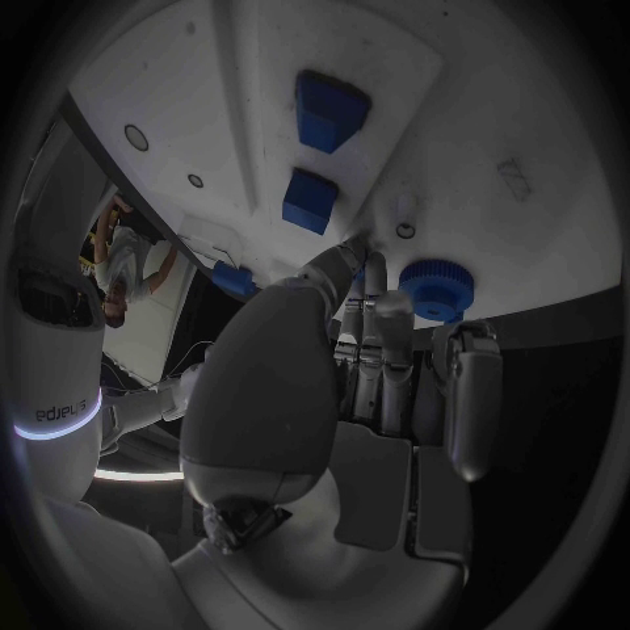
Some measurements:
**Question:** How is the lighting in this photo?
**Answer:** The photo is dim, with dark shadows around the edges.

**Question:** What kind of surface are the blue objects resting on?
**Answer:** Most of them are on a smooth, pale tabletop.

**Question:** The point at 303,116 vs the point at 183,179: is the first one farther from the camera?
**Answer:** no

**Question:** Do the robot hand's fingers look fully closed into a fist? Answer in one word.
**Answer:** No

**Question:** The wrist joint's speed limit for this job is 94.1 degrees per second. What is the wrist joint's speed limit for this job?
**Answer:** The wrist joint's speed limit is 94.1 degrees per second.

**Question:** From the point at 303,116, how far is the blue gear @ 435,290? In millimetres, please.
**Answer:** 121 millimetres

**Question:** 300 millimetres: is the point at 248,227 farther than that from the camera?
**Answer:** no

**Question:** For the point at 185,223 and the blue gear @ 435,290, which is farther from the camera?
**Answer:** I'd go with the point at 185,223.

